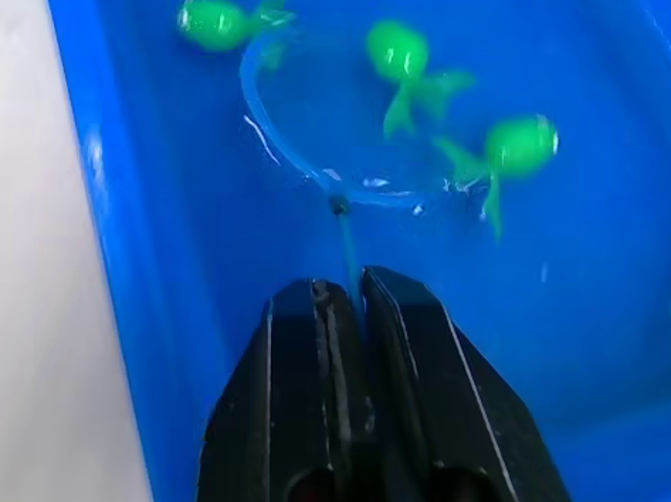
### In this picture, how far from the camera is pixel (173,427) (m)?
0.086 m.

### When you look at this photo, can you tell me which of the two, the fish located at (399,53) or pixel (298,423), is positioned farther away from the camera that took it?
The fish located at (399,53).

### What is the distance between the camera and pixel (629,56) (m)?
0.198 m.

### Tell me which of pixel (430,125) and pixel (280,416) is more distant from the lens.
Pixel (430,125).

### Tell me the distance between the camera and pixel (318,385). Report lengths in m.
0.064 m.

